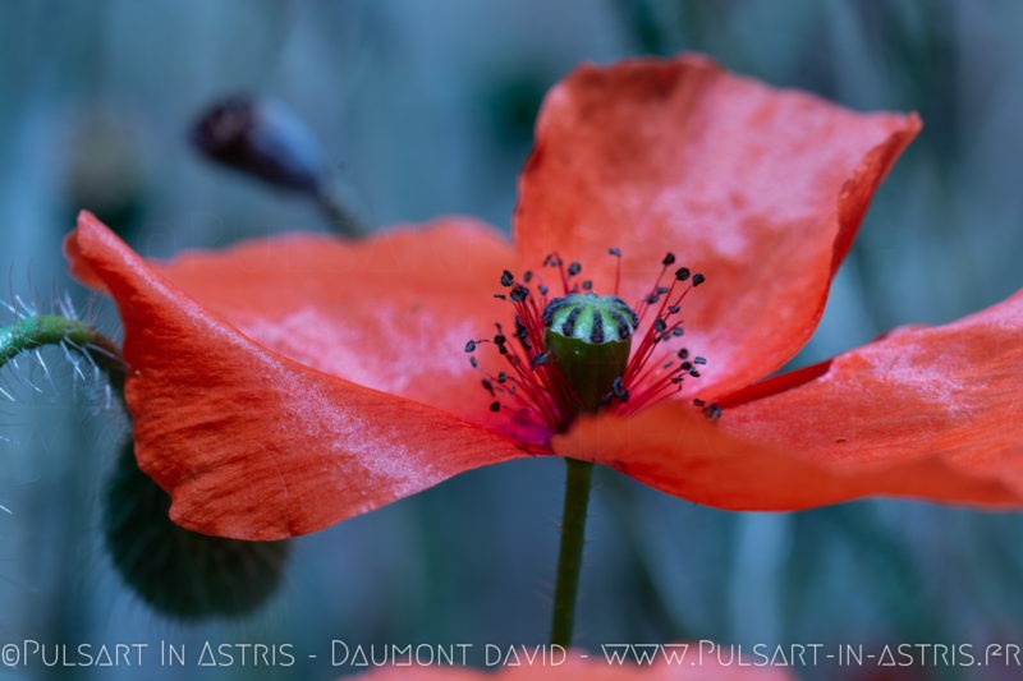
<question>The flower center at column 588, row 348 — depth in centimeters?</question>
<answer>15.3</answer>
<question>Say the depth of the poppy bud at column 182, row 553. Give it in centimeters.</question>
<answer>15.8</answer>
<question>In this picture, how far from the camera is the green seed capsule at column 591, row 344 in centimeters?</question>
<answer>15.3</answer>
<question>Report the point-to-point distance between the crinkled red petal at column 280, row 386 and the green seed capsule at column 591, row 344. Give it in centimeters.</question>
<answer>2.5</answer>
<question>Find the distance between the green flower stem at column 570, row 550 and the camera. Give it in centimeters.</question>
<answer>14.3</answer>
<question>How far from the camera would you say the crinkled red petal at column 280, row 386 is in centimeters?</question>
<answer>14.3</answer>
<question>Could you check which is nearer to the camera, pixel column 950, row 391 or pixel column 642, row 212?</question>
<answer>pixel column 950, row 391</answer>
